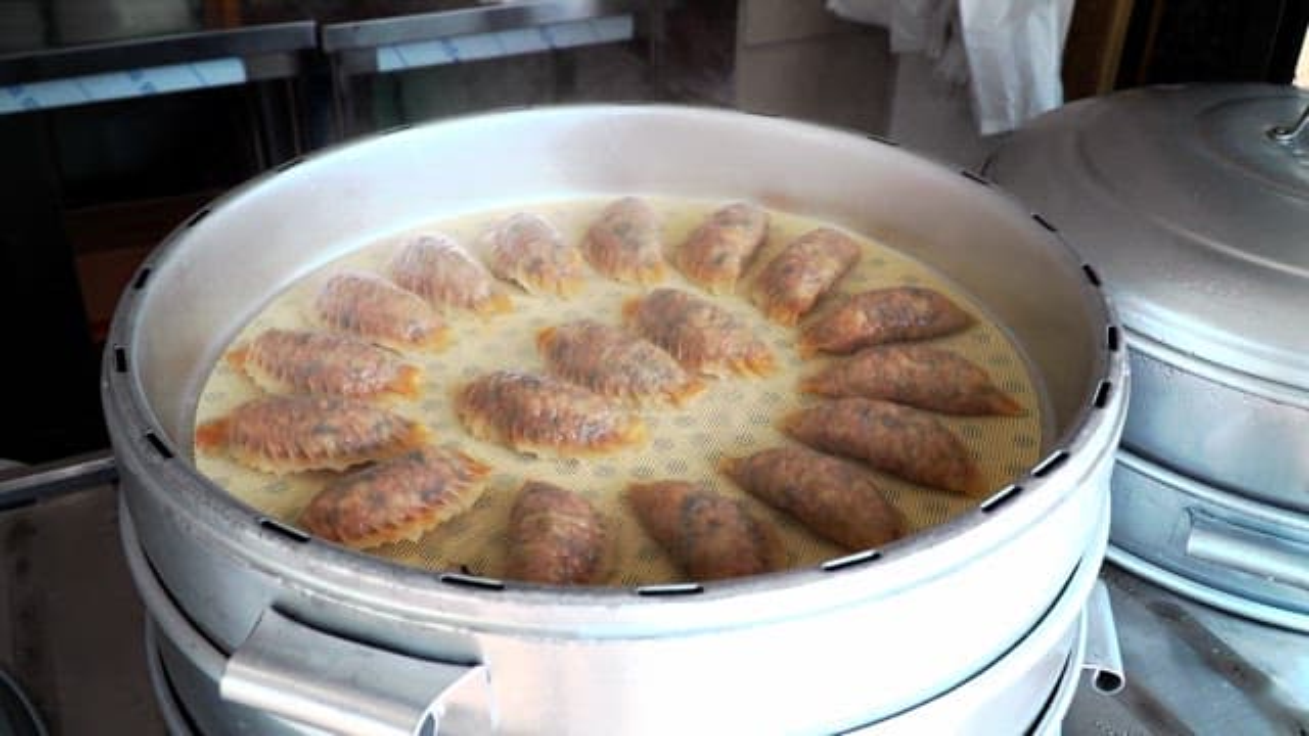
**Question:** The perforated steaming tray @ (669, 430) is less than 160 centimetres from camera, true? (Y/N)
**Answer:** Y

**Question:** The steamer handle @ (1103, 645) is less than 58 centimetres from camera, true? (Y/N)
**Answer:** N

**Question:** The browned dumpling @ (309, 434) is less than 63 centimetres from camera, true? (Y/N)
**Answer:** N

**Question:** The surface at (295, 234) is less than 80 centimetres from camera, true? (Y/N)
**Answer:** N

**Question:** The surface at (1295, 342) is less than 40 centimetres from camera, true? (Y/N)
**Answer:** N

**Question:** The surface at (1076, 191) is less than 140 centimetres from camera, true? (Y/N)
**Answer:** Y

